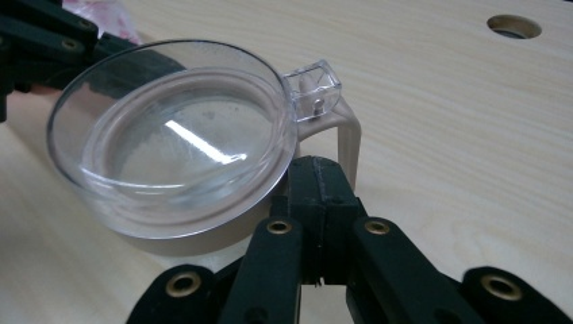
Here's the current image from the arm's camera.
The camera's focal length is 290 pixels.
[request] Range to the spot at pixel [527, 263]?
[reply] about 16.2 cm
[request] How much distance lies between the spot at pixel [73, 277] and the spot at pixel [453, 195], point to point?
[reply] about 23.9 cm
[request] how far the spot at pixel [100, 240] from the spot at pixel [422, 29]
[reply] about 35.0 cm
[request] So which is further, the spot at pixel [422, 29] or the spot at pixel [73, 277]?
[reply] the spot at pixel [422, 29]
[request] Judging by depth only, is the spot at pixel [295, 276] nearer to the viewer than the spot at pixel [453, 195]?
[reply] yes
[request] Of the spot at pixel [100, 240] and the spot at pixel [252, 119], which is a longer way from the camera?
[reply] the spot at pixel [100, 240]
